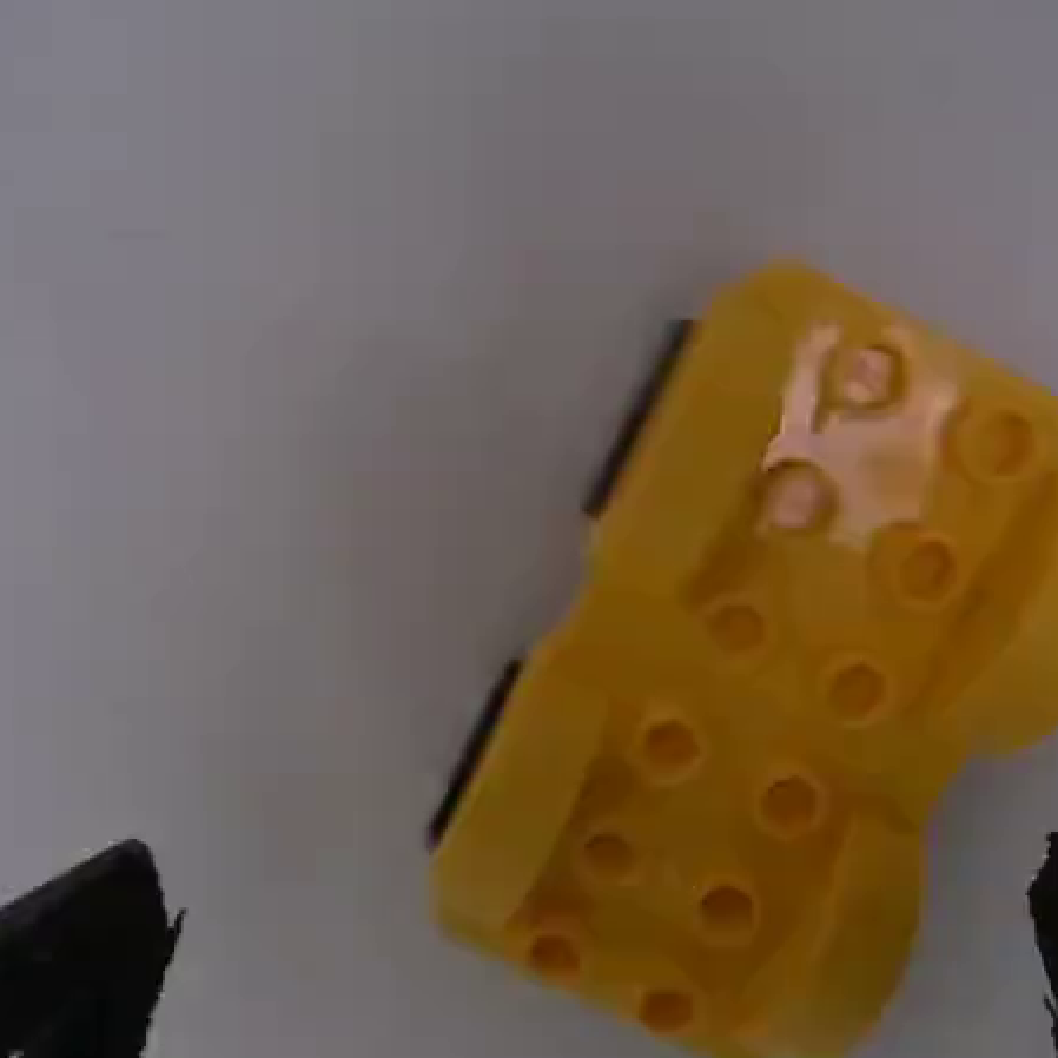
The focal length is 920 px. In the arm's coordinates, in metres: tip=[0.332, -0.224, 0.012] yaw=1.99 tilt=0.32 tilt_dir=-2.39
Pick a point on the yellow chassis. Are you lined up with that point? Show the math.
Yellow chassis: at (783, 668)
Going straight down, the gripper lands at: (618, 821)
Error right in the picture ≈ 0.019 m
Error up in the picture ≈ 0.020 m
Picture right, in the arm's axes = (cos(yaw), sin(yaw)) = (cos(1.99), sin(1.99)) = (-0.407, 0.913)
Picture up, in the arm's axes = (-sin(yaw), cos(yaw)) = (-0.913, -0.407)
Move = error right * picture right + error up * picture up = 0.019 * (-0.407, 0.913) + 0.020 * (-0.913, -0.407) = (-0.026, 0.009) m
Target = tip + move = (0.332, -0.224) + (-0.026, 0.009) = (0.306, -0.215) m
Length of the move = sqrt((-0.026)^2 + 0.009^2) = 0.028 m
Lined up (within 0.02 m)? 0.028 >= 0.02, so no
